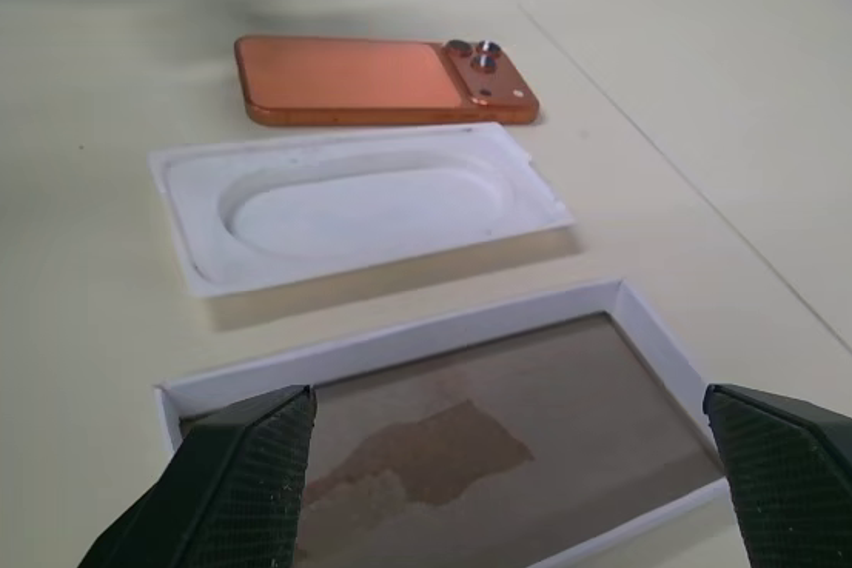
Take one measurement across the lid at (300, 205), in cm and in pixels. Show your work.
True span: about 17.6 cm
Opposite edges: (174, 225), (533, 170)
Apparent span = sqrt((533 - 174)^2 + (225 - 170)^2) = 363 px
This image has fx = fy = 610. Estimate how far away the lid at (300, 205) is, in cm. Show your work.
Distance = focal length * true span / apparent span = 610 * 17.6 / 363 = 29.6 cm
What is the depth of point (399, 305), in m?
0.247
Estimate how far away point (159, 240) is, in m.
0.245
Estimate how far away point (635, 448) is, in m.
0.215
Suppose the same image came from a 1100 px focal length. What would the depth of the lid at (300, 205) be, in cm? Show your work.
Distance = focal length * true span / apparent span = 1100 * 17.6 / 363 = 53.3 cm
